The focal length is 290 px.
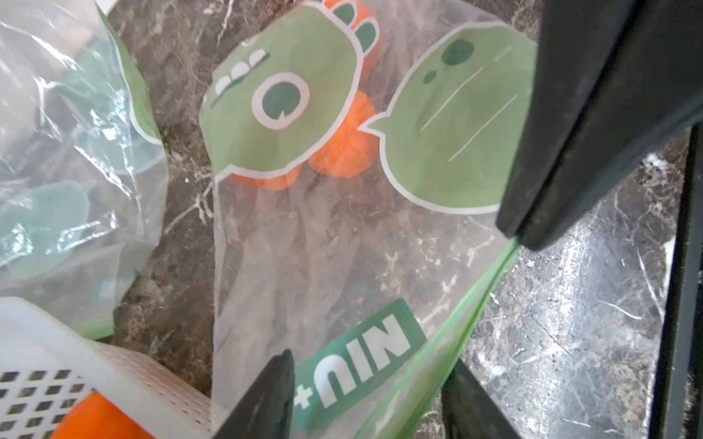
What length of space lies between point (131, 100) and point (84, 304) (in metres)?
0.172

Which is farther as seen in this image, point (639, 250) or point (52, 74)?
point (52, 74)

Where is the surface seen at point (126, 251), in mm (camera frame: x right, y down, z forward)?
(-191, 25, 260)

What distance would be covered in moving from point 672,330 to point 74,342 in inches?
14.35

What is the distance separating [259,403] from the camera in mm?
75

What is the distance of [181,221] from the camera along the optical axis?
0.301m

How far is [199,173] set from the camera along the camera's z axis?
31.2cm

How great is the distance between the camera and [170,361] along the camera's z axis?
0.265 m

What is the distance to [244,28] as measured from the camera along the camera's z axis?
356 mm

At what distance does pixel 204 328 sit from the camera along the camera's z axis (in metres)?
0.265

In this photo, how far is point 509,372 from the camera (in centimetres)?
20.4

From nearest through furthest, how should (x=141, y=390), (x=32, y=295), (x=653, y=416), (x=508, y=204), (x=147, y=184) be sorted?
(x=508, y=204) → (x=141, y=390) → (x=653, y=416) → (x=32, y=295) → (x=147, y=184)

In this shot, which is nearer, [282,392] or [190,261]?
[282,392]

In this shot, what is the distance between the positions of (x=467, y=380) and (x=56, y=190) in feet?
1.155

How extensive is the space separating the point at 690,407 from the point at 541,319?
93 mm

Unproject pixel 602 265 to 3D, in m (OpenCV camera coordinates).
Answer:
(0.185, 0.031, 0.207)

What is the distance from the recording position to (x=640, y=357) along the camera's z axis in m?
0.189
